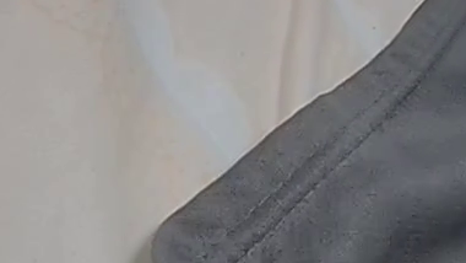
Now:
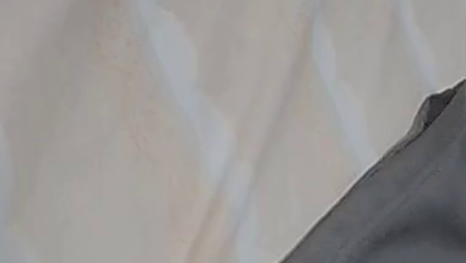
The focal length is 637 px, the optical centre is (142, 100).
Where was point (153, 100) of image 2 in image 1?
out of view
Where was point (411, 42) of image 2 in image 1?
out of view
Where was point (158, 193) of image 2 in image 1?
out of view
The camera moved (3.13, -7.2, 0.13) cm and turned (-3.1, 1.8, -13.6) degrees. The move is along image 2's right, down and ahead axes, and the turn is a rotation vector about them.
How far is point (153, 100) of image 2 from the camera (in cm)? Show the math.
Match in image 1: out of view, so can't triangulate
Estimated depth ≈ 18.5 cm
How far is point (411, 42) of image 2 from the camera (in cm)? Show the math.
Match in image 1: out of view, so can't triangulate
Estimated depth ≈ 28.4 cm
